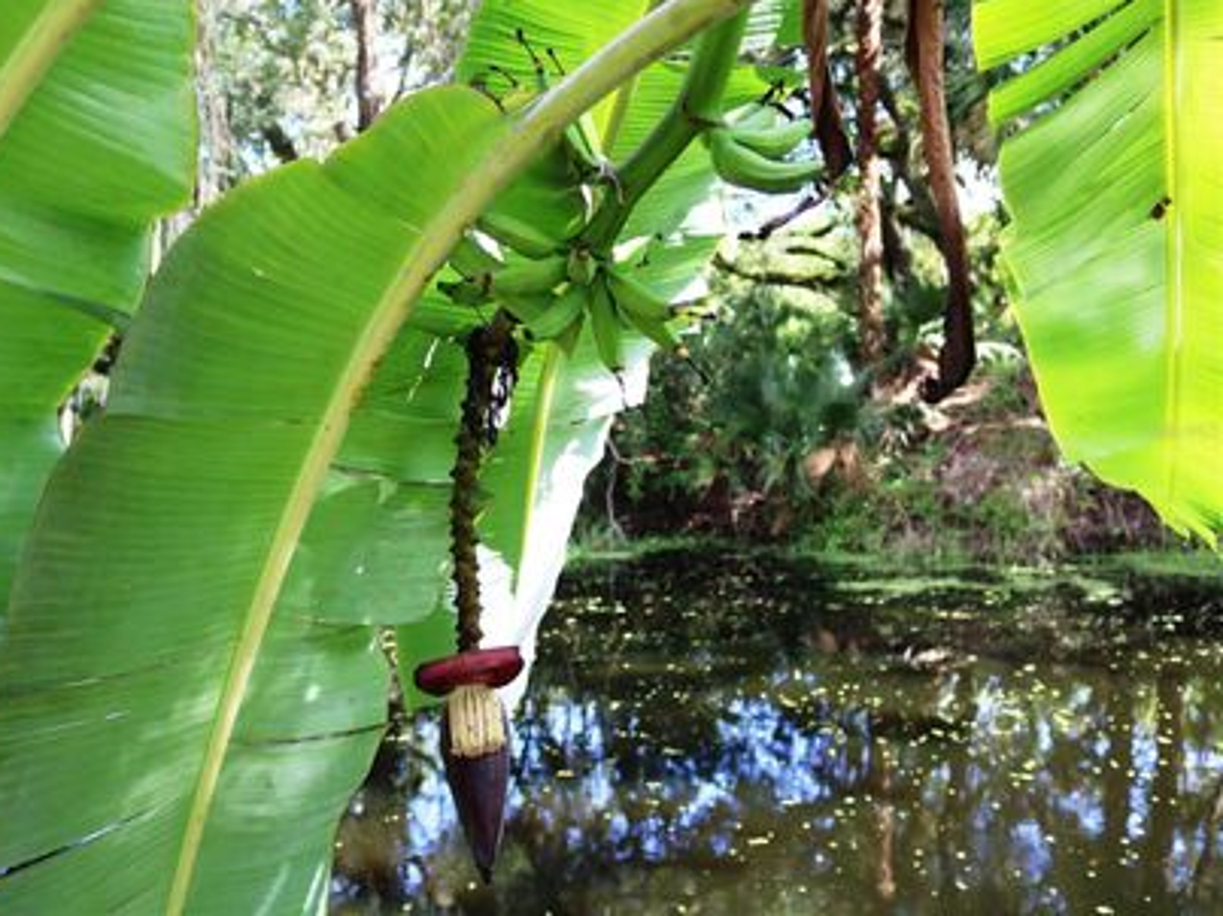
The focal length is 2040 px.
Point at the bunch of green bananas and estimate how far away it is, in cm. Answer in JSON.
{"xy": [569, 295], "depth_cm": 227.0}
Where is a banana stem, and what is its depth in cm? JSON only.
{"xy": [471, 456], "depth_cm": 216.5}
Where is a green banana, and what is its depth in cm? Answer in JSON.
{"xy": [538, 210], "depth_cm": 238.8}
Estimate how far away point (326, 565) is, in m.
2.35
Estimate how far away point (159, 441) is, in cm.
214.7
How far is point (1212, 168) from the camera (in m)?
2.55
